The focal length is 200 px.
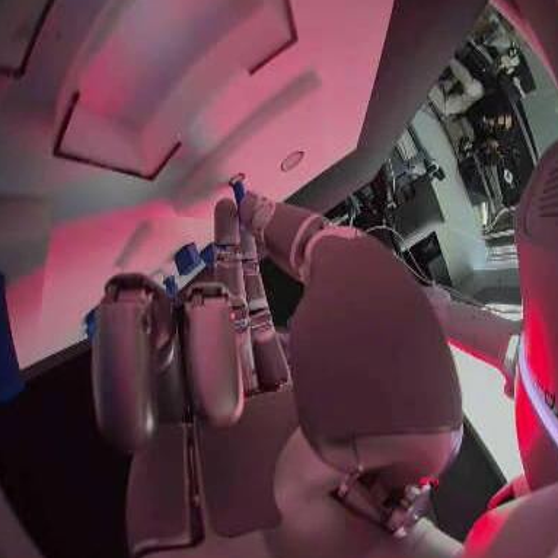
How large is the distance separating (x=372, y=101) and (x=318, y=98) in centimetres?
7.5

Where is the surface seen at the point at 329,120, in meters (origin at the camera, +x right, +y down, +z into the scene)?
(0.038, -0.098, 0.129)

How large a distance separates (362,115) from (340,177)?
16.9 centimetres

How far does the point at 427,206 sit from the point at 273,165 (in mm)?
1516

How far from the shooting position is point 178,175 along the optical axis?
93 mm

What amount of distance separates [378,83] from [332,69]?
0.064m

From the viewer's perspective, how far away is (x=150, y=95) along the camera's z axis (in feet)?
0.127

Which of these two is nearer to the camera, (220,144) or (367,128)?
(220,144)

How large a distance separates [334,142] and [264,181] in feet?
0.256

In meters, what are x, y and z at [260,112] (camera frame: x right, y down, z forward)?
(-0.011, -0.067, 0.086)

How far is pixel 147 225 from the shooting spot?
0.367 feet

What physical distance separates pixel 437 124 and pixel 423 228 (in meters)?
1.821

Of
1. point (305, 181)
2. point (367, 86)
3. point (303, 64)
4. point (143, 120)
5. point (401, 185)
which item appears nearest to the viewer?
point (143, 120)

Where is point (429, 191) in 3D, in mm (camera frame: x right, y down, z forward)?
(1092, -516, 1116)

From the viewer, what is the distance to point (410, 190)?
120.1 cm

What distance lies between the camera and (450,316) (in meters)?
0.352

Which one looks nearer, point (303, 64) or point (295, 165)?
point (303, 64)

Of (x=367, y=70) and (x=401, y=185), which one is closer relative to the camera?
(x=367, y=70)

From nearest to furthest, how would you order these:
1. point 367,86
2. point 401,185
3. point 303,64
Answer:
point 303,64, point 367,86, point 401,185

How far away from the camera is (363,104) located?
13.0cm

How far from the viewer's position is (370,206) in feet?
2.138

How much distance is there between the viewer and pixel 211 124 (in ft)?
0.246

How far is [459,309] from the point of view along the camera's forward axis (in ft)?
1.124
